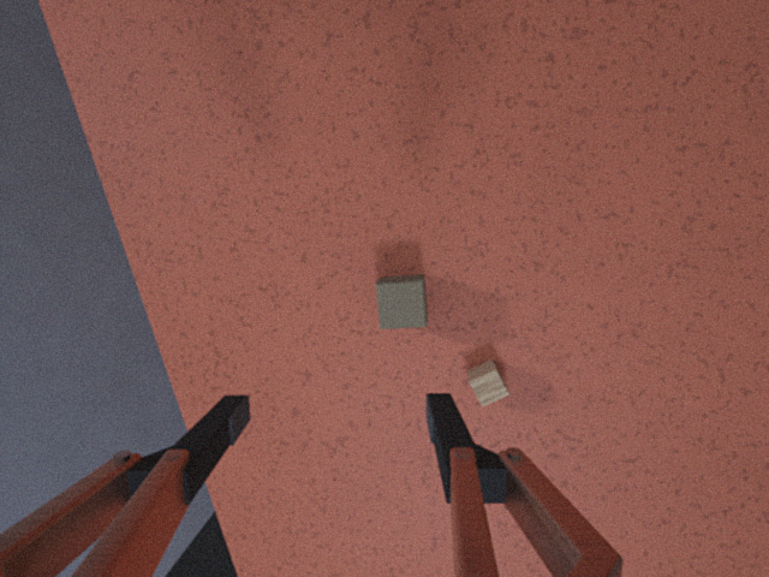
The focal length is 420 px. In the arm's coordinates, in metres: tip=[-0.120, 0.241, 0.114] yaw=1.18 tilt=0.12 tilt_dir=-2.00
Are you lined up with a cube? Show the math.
Cube: pixel (401, 302)
Where the gripper would land: (381, 323)
Offset right in the picture ≈ 0.018 m
Offset up in the picture ≈ 0.022 m
Picture right, in the arm's axes = (cos(yaw), sin(yaw)) = (cos(1.18), sin(1.18)) = (0.381, 0.925)
Picture up, in the arm's axes = (-sin(yaw), cos(yaw)) = (-0.925, 0.381)
Move = offset right × picture right + offset up × picture up = 0.018 × (0.381, 0.925) + 0.022 × (-0.925, 0.381) = (-0.013, 0.025) m
New position = tip + move = (-0.120, 0.241) + (-0.013, 0.025) = (-0.133, 0.266) m
Length of the move = √((-0.013)² + 0.025²) = 0.028 m
Lined up (within 0.02 m)? 0.028 ≥ 0.02, so no
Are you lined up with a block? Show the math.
Block: pixel (487, 382)
Where the gripper would land: (381, 323)
Offset right in the picture ≈ 0.074 m
Offset up in the picture ≈ -0.035 m
Picture right, in the arm's axes = (cos(yaw), sin(yaw)) = (cos(1.18), sin(1.18)) = (0.381, 0.925)
Picture up, in the arm's axes = (-sin(yaw), cos(yaw)) = (-0.925, 0.381)
Move = offset right × picture right + offset up × picture up = 0.074 × (0.381, 0.925) + (-0.035) × (-0.925, 0.381) = (0.061, 0.055) m
New position = tip + move = (-0.120, 0.241) + (0.061, 0.055) = (-0.059, 0.296) m
Length of the move = √(0.061² + 0.055²) = 0.082 m
Lined up (within 0.02 m)? 0.082 ≥ 0.02, so no
